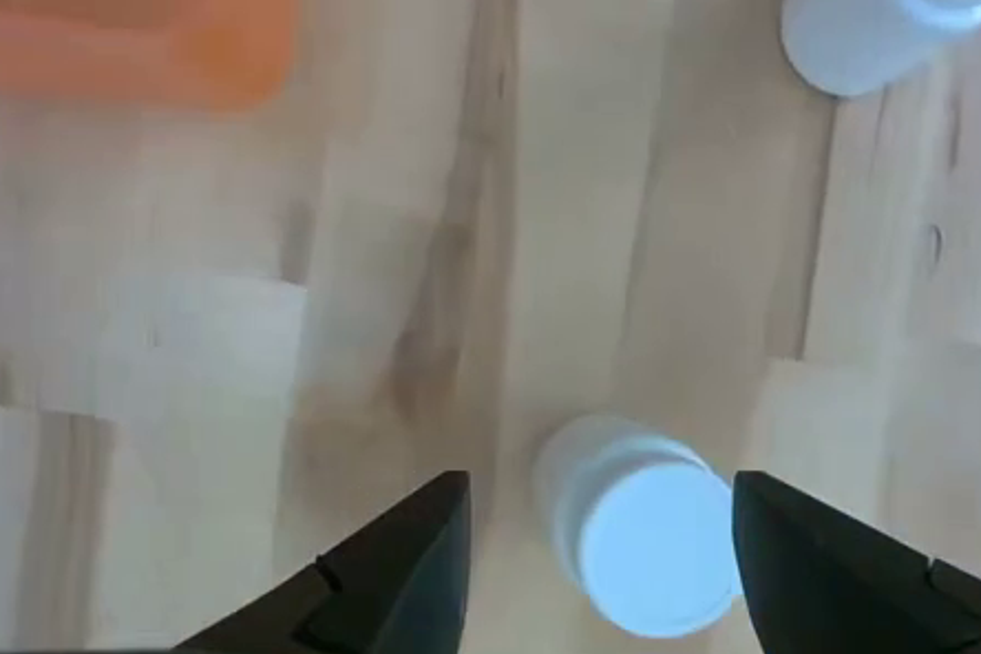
Relative to the gripper's current aim, how far over and up or down is the bottle at (856, 36)? I need it in inches. Leave out the unit. Use signs: + is right and up.
=> +2.7, +3.0
Robot self-check: advance 3 in in gripper direction; still short of the bottle at (856, 36)?
=> yes
